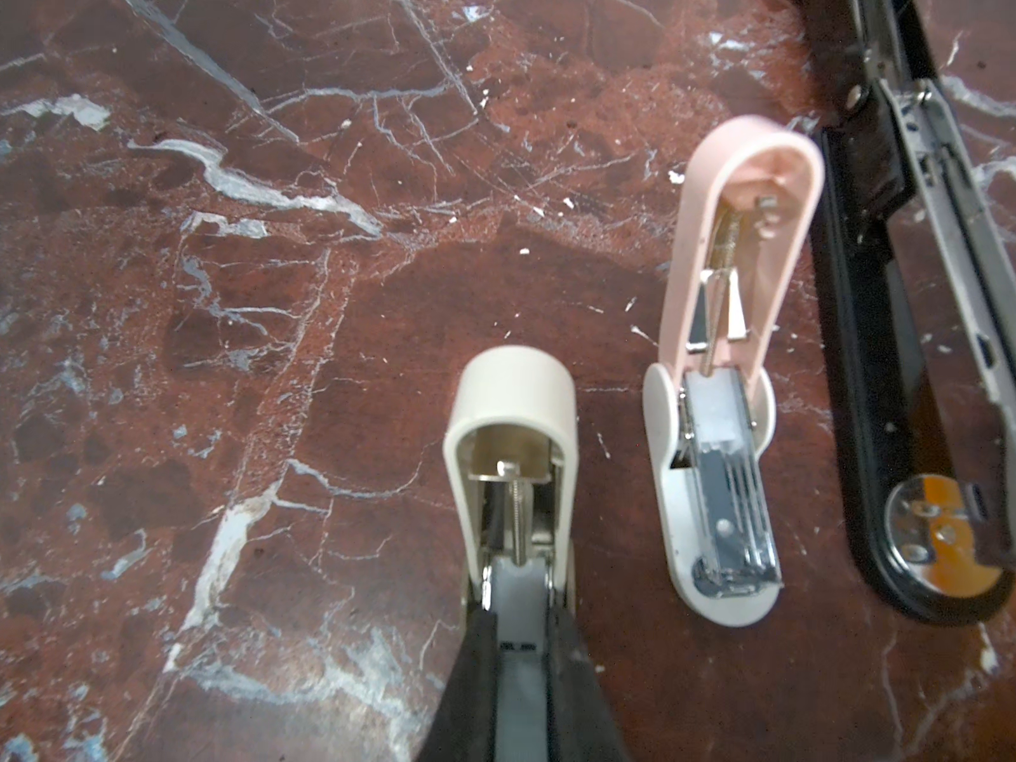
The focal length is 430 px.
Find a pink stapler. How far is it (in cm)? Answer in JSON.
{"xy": [754, 176], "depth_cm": 8.3}
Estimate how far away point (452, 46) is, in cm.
19.3
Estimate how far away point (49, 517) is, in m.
0.14
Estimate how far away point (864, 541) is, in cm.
11.7
